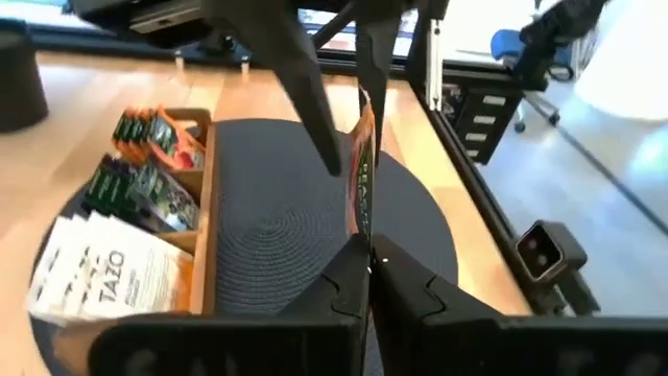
Which of point (152,310) and point (3,299) is at the front, depth-wise? Answer: Point (152,310), by the look of it.
what is distance of the wooden tray at (204,210) to the camera Answer: Around 28.0 cm.
how far away is point (269,90) from the camera in this shot Answer: Approximately 55.1 cm.
